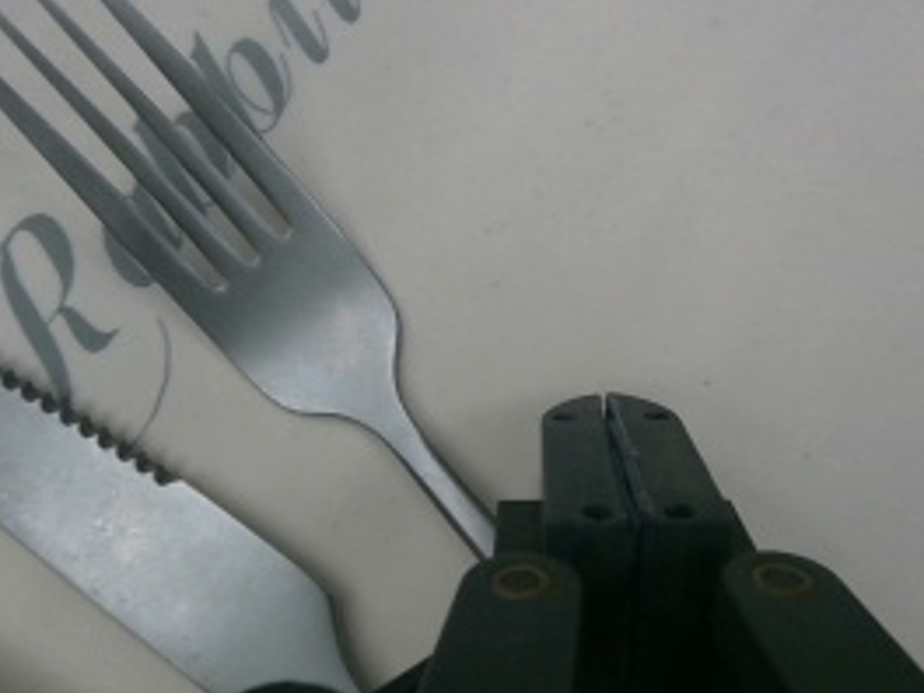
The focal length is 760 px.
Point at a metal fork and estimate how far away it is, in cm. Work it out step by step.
Position in the image: (299, 313)
Opposite edges: (187, 309), (311, 195)
Apparent span = sqrt((311 - 187)^2 + (309 - 195)^2) = 168 px
Actual span: about 2.4 cm
Depth = focal length * actual span / apparent span = 760 * 2.4 / 168 = 10.9 cm
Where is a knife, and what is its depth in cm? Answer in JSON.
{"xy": [215, 600], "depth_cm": 10.7}
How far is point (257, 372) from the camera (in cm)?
10.9
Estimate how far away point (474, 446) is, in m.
0.11
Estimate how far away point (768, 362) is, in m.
0.12
